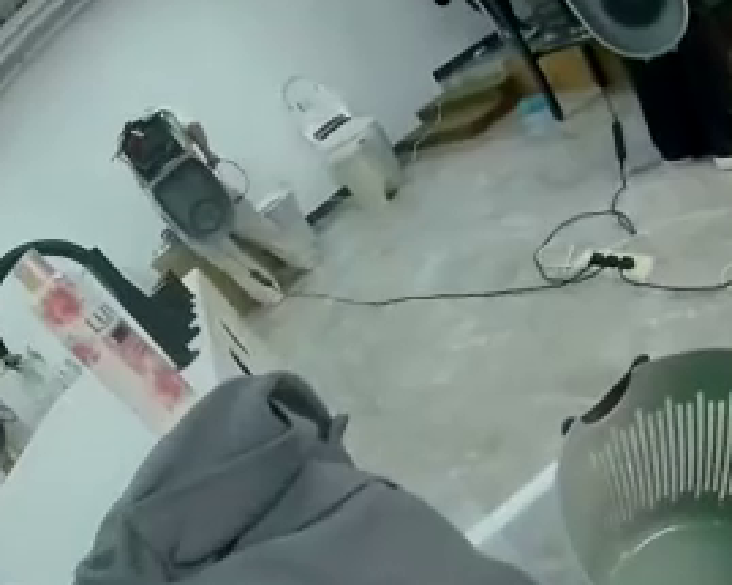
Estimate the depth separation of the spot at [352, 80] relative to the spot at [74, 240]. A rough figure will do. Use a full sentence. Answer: Taking the spot at [74, 240] as the reference, the spot at [352, 80] is farther away by 0.7 m.
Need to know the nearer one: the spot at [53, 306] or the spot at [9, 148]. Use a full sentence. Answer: Of the spot at [53, 306] and the spot at [9, 148], the shallower in depth is the spot at [53, 306].
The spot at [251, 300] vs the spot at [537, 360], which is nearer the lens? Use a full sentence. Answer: Between the spot at [251, 300] and the spot at [537, 360], the one closer to the camera is the spot at [537, 360].
